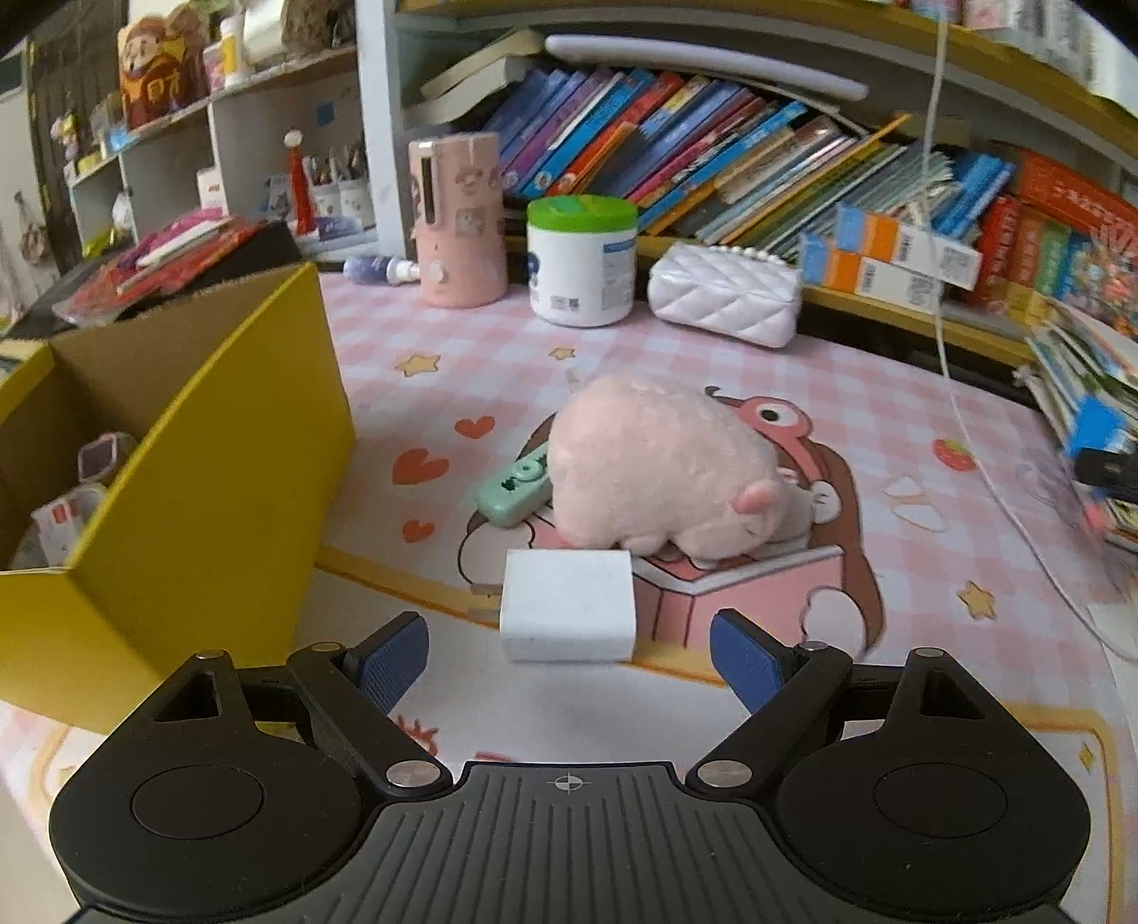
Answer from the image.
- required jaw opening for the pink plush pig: 7.0 centimetres
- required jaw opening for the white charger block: 5.1 centimetres
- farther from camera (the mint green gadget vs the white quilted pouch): the white quilted pouch
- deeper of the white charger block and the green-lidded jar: the green-lidded jar
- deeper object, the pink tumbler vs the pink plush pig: the pink tumbler
